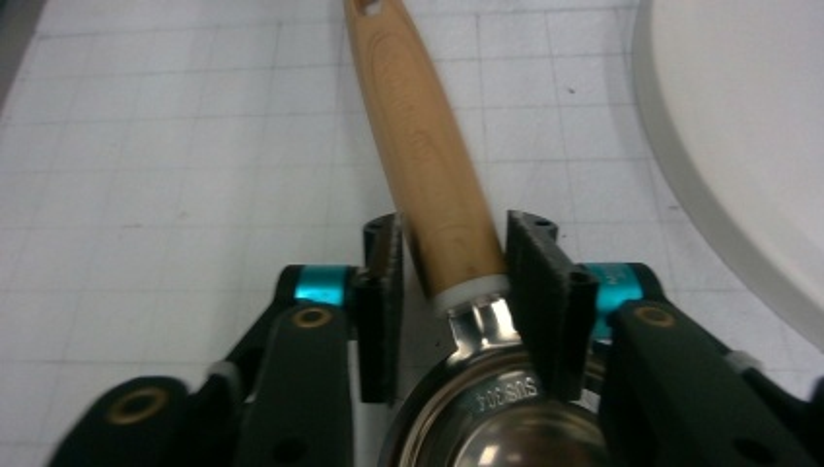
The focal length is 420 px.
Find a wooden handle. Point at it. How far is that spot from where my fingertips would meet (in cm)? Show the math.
Where the fingertips would meet: pixel (445, 264), depth ≈ 11.2 cm
Wooden handle: pixel (428, 166), depth ≈ 10.7 cm
Ahead = object depth - fingertip depth = 10.7 - 11.2 = -0.5 cm
Right of the fingertips ≈ -0.5 cm
Down from the fingertips ≈ -2.5 cm
Distance = √(ahead² + right² + down²) = √((-0.5)² + (-0.5)² + (-2.5)²) = 2.6 cm
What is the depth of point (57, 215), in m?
0.133
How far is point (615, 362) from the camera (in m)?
0.063
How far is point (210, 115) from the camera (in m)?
0.141
